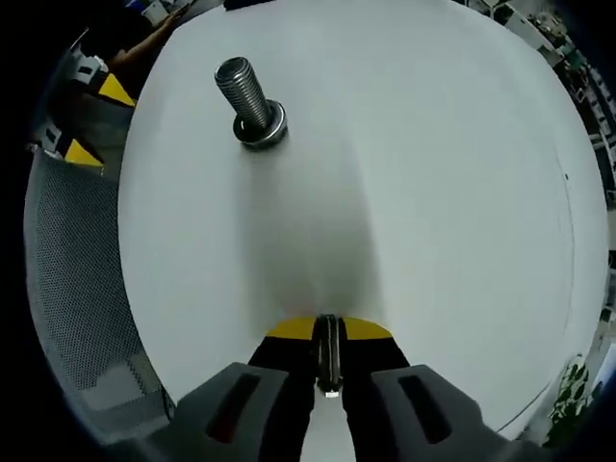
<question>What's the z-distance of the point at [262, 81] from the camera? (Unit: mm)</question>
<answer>139 mm.</answer>
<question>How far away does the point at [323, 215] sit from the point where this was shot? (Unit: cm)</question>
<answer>12.8 cm.</answer>
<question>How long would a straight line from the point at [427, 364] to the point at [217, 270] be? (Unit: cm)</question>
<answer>17.6 cm.</answer>
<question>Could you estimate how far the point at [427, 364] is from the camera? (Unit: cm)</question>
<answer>11.7 cm.</answer>
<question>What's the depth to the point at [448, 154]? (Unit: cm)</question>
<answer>12.8 cm.</answer>
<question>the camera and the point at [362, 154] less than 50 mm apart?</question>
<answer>No.</answer>
